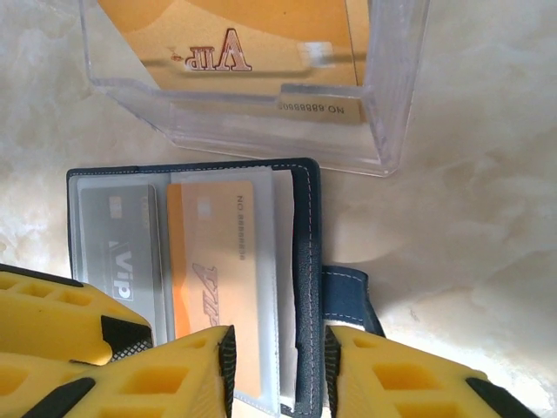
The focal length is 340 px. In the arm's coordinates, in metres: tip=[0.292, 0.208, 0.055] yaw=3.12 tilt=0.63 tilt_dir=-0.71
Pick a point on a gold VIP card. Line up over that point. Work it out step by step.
Gold VIP card: at (216, 262)
Going straight down, the gripper lands at: (334, 299)
Gap right in the image ≈ -0.045 m
Gap up in the image ≈ 0.012 m
Image right, in the arm's axes = (cos(yaw), sin(yaw)) = (cos(3.12), sin(3.12)) = (-1.000, 0.022)
Image up, in the arm's axes = (-sin(yaw), cos(yaw)) = (-0.022, -1.000)
Move = gap right × image right + gap up × image up = -0.045 × (-1.000, 0.022) + 0.012 × (-0.022, -1.000) = (0.045, -0.013) m
Target = tip + move = (0.292, 0.208) + (0.045, -0.013) = (0.337, 0.195) m
Distance to move = √(0.045² + (-0.013)²) = 0.047 m
Lined up to begin with (within 0.02 m)? 0.047 ≥ 0.02, so no
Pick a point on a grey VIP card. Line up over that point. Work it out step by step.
Grey VIP card: at (117, 248)
Going straight down, the gripper lands at: (334, 299)
Gap right in the image ≈ -0.109 m
Gap up in the image ≈ 0.013 m
Image right, in the arm's axes = (cos(yaw), sin(yaw)) = (cos(3.12), sin(3.12)) = (-1.000, 0.022)
Image up, in the arm's axes = (-sin(yaw), cos(yaw)) = (-0.022, -1.000)
Move = gap right × image right + gap up × image up = -0.109 × (-1.000, 0.022) + 0.013 × (-0.022, -1.000) = (0.109, -0.015) m
Target = tip + move = (0.292, 0.208) + (0.109, -0.015) = (0.401, 0.193) m
Distance to move = √(0.109² + (-0.015)²) = 0.110 m
Lined up to begin with (within 0.02 m)? 0.110 ≥ 0.02, so no
